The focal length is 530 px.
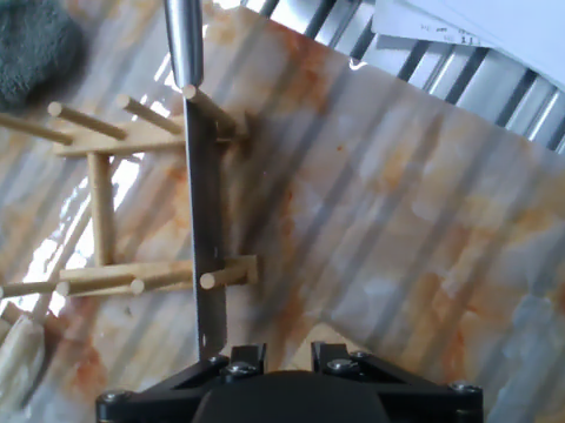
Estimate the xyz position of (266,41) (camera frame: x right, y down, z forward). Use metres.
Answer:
(-0.012, -0.134, 0.418)

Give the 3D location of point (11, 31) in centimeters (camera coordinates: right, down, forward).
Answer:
(-20.1, -13.4, 40.1)

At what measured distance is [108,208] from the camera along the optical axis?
0.434 metres

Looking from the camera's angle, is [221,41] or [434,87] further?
[221,41]

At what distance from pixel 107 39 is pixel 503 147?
0.323 meters

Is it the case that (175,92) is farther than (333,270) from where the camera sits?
Yes

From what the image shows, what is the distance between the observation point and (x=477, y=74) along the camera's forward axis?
0.392 metres

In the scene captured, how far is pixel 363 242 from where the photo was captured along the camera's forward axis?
1.313ft

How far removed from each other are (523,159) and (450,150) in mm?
52

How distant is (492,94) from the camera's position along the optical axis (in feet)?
1.279

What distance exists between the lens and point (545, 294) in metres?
0.377

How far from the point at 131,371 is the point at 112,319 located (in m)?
0.044

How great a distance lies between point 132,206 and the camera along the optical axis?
0.432 m

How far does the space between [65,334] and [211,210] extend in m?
0.172

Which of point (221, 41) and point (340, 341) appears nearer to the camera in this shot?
point (340, 341)

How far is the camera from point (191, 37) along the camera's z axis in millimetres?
328

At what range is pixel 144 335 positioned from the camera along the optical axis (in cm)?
42.6

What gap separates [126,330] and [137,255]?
0.197 ft

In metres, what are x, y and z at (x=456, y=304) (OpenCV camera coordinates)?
(0.127, 0.069, 0.387)

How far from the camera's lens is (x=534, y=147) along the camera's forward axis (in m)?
0.382

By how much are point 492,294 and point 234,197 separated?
0.676 ft
